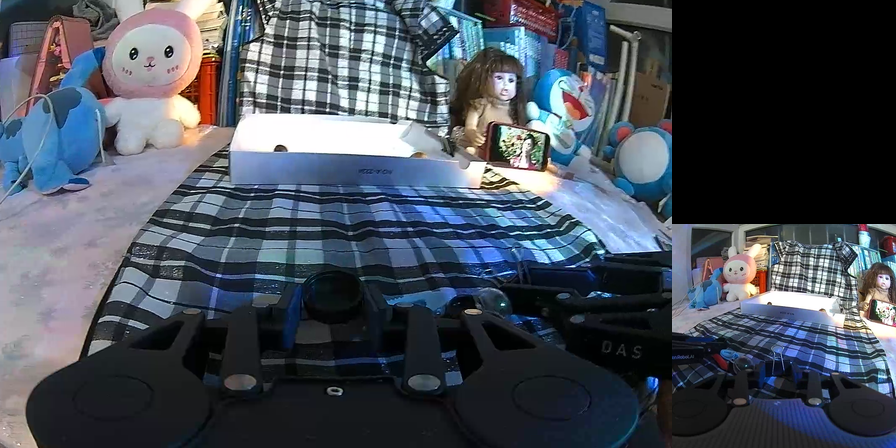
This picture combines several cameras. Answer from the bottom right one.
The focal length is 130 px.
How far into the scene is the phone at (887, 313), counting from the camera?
33.7 centimeters
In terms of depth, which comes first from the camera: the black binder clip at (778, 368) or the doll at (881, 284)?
The black binder clip
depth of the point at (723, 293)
57.5 centimeters
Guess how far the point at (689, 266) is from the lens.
50.8 centimeters
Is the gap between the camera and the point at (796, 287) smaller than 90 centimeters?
Yes
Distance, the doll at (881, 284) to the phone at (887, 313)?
11.7 centimeters
